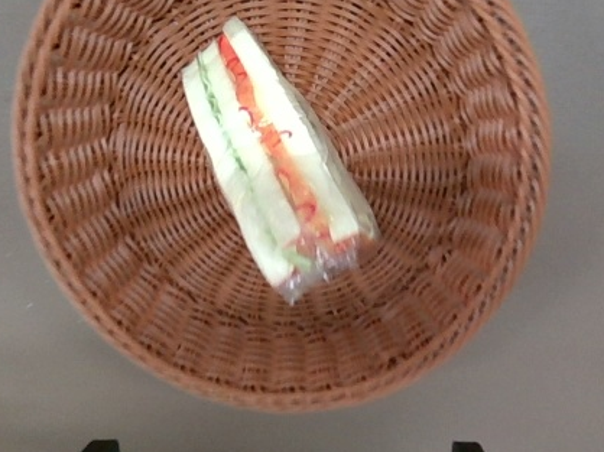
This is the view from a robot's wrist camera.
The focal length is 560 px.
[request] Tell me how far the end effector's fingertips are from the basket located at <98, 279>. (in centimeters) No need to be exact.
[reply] ~23 cm
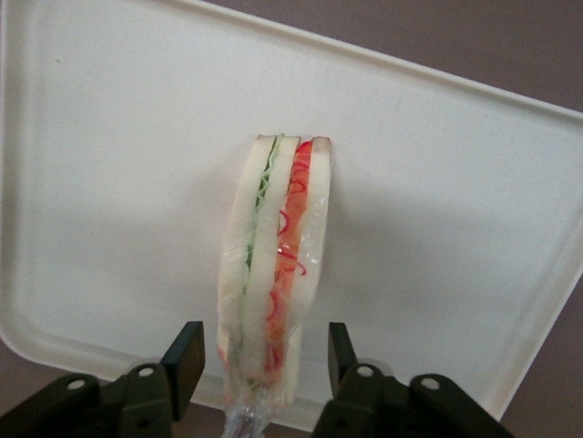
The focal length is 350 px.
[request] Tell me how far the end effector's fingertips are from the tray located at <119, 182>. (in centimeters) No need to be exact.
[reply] ~15 cm
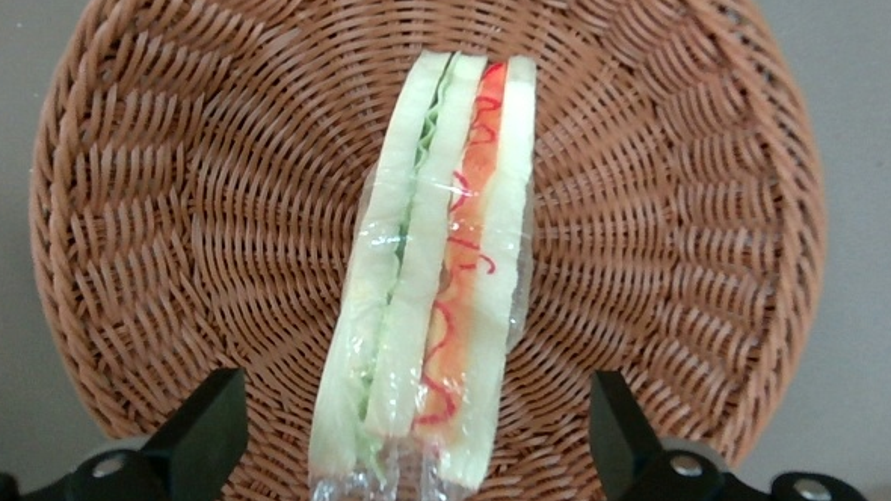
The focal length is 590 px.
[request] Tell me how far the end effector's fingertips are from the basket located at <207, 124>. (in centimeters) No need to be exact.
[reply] ~16 cm
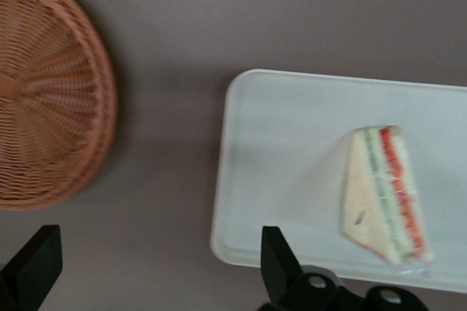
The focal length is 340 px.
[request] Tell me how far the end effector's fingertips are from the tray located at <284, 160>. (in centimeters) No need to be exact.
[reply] ~29 cm
